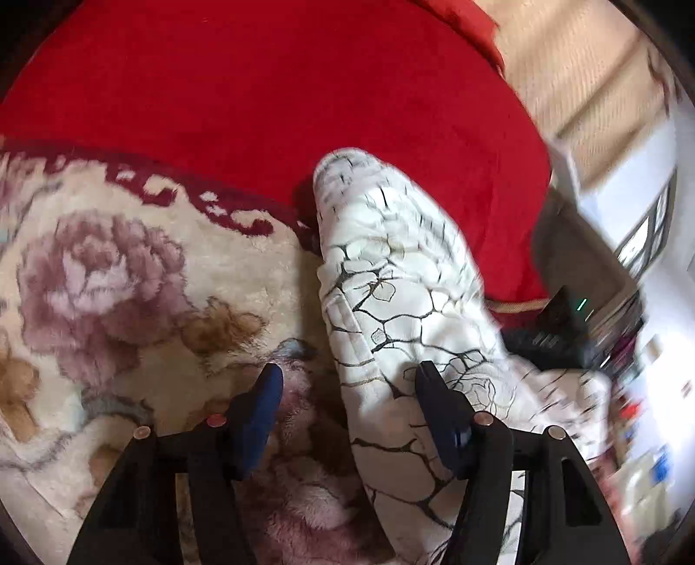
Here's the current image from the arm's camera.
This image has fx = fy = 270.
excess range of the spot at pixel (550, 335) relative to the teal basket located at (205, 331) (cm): Not found.
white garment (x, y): (390, 278)
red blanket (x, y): (282, 100)
